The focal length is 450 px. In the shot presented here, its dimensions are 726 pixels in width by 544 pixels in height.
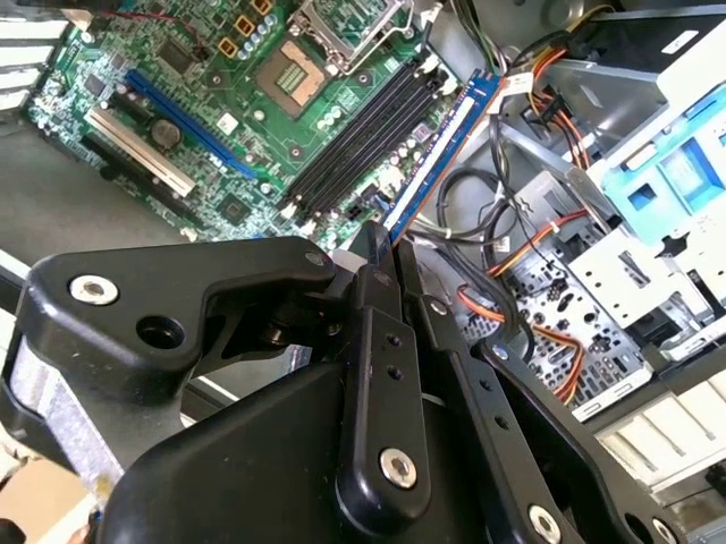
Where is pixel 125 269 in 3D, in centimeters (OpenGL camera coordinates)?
(-4.2, 0.0, -7.9)

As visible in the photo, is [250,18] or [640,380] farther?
[250,18]

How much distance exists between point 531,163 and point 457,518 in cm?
33.1

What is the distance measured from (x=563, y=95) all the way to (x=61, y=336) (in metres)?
0.346

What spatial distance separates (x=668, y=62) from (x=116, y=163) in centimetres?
35.8

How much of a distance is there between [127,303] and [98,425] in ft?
0.063

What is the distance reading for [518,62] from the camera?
0.988 feet

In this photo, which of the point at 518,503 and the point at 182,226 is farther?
the point at 182,226

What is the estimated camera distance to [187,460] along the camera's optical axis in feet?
0.192

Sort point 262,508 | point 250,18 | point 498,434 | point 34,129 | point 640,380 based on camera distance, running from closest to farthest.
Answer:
1. point 262,508
2. point 498,434
3. point 640,380
4. point 250,18
5. point 34,129

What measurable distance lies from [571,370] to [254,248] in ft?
0.864

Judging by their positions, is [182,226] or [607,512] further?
[182,226]

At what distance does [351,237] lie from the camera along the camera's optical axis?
1.271ft

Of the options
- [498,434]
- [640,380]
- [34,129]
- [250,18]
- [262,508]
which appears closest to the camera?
[262,508]

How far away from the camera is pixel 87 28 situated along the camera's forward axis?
30.6 cm

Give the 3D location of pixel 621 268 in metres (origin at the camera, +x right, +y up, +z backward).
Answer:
(0.141, 0.002, -0.242)

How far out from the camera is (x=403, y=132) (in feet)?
1.111

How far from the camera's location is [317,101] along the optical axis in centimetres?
33.2

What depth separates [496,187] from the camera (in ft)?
1.215

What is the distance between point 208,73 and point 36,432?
0.306m

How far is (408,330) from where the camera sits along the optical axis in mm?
100

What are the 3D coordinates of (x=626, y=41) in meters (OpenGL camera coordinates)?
(0.144, 0.125, -0.242)

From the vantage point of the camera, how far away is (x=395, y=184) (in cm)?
33.8
